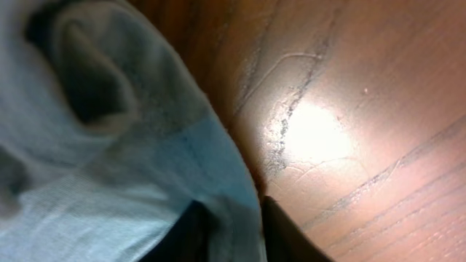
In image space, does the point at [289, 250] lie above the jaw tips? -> no
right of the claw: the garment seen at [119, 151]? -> no
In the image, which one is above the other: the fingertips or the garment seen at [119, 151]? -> the garment seen at [119, 151]
